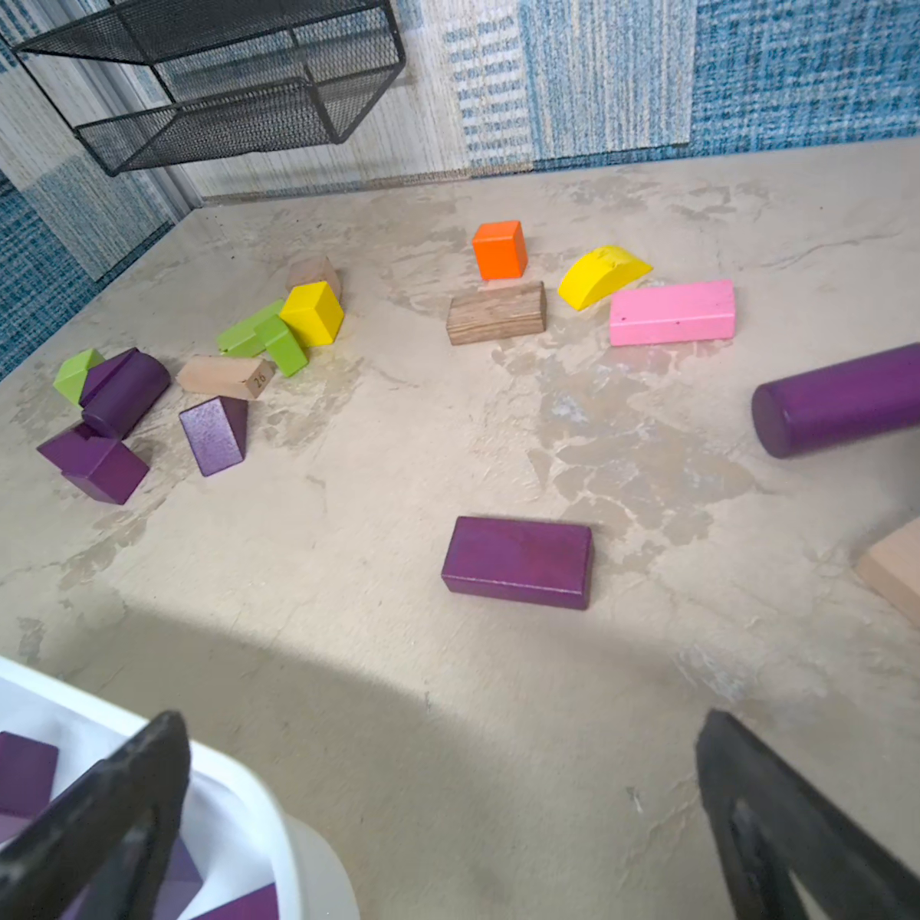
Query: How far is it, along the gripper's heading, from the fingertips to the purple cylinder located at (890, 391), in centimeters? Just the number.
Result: 12.4
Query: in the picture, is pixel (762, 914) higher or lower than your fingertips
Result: lower
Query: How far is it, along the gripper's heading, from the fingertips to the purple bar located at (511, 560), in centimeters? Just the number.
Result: 11.0
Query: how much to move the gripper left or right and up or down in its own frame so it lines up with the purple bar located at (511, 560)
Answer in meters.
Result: right 0.026 and down 0.043
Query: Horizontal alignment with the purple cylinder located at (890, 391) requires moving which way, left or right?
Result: right
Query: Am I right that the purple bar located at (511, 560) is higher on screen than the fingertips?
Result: yes
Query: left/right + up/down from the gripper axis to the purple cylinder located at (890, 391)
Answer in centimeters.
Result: right 16.7 and up 2.1
